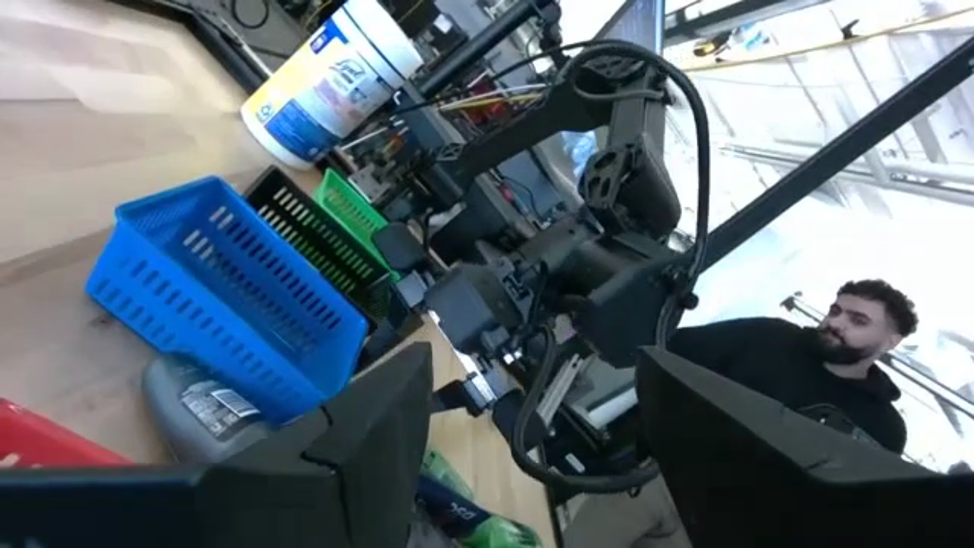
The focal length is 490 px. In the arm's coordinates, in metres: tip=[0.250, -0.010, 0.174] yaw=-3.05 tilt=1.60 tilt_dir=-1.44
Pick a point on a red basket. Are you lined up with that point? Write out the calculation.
Red basket: pixel (38, 443)
Where the gripper would land if lowered straight down: below the picture
Offset right in the picture ≈ -0.064 m
Offset up in the picture ≈ 0.047 m
Picture right, in the arm's axes = (cos(yaw), sin(yaw)) = (cos(-3.05), sin(-3.05)) = (-0.996, -0.091)
Picture up, in the arm's axes = (-sin(yaw), cos(yaw)) = (0.091, -0.996)
Move = offset right · picture right + offset up · picture up = -0.064 · (-0.996, -0.091) + 0.047 · (0.091, -0.996) = (0.068, -0.041) m
Goal = tip + move = (0.250, -0.010) + (0.068, -0.041) = (0.318, -0.051) m
Distance to move = √(0.068² + (-0.041)²) = 0.079 m
Lined up (within 0.02 m)? 0.079 ≥ 0.02, so no
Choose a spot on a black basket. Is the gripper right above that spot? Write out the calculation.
Black basket: pixel (306, 226)
Where the gripper would land if lowered straight down: below the picture
Offset right in the picture ≈ -0.087 m
Offset up in the picture ≈ 0.364 m
Picture right, in the arm's axes = (cos(yaw), sin(yaw)) = (cos(-3.05), sin(-3.05)) = (-0.996, -0.091)
Picture up, in the arm's axes = (-sin(yaw), cos(yaw)) = (0.091, -0.996)
Move = offset right · picture right + offset up · picture up = -0.087 · (-0.996, -0.091) + 0.364 · (0.091, -0.996) = (0.120, -0.355) m
Goal = tip + move = (0.250, -0.010) + (0.120, -0.355) = (0.370, -0.365) m
Distance to move = √(0.120² + (-0.355)²) = 0.375 m
Lined up (within 0.02 m)? 0.375 ≥ 0.02, so no
